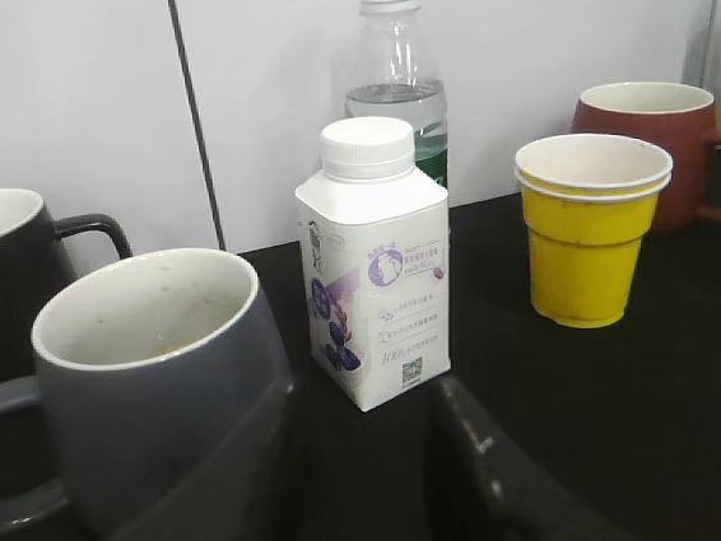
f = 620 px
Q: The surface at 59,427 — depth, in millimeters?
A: The depth is 202 mm.
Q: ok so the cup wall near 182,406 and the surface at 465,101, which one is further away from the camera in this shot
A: The surface at 465,101 is farther.
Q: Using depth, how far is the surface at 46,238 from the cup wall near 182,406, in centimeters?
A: Around 15.2 cm, point to point.
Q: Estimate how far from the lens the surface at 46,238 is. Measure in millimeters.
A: I'd estimate 301 mm.
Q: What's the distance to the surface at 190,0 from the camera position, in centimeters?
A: Maybe 36.4 cm.
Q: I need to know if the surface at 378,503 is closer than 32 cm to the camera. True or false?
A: True
